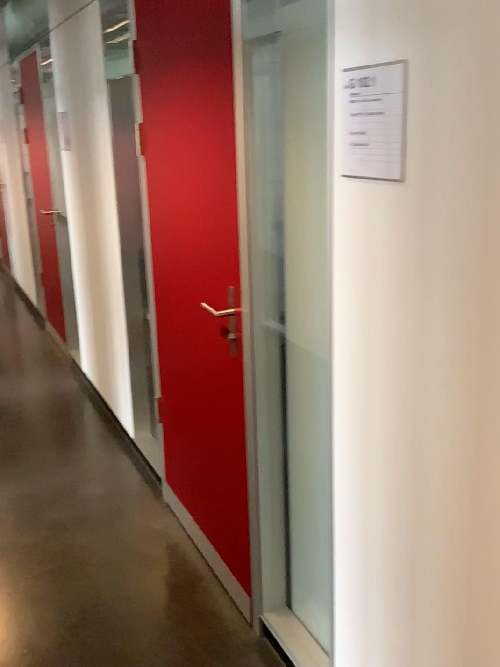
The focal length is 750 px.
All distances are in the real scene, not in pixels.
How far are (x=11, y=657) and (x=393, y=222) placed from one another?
6.04ft

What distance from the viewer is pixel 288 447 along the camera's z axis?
7.34 feet

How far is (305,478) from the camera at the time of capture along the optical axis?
7.23 feet

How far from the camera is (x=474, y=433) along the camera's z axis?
1.30 m

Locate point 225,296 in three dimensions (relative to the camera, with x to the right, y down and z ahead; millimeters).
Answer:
(-76, -115, 2313)

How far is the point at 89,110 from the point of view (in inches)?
146

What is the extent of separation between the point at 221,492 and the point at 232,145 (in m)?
1.22

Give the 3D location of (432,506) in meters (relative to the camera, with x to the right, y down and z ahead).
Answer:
(0.35, 0.33, 1.45)

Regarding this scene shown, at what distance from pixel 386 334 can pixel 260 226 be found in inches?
25.7

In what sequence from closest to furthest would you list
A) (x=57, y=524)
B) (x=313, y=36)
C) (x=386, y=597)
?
(x=386, y=597) < (x=313, y=36) < (x=57, y=524)

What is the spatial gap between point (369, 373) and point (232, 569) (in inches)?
52.2

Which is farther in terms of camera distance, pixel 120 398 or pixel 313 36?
pixel 120 398

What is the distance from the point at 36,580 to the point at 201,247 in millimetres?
1365

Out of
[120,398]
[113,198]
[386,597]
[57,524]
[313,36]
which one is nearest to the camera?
[386,597]

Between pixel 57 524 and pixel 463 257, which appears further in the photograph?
pixel 57 524

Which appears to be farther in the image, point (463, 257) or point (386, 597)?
point (386, 597)

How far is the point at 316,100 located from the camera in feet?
6.20

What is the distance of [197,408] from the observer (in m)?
2.74

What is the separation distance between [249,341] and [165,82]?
106cm

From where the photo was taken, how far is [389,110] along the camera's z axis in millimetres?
1391

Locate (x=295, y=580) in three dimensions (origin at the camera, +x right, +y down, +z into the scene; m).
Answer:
(0.14, 0.77, 2.35)

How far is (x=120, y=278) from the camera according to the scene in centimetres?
373

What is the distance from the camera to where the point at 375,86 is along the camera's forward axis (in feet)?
4.65
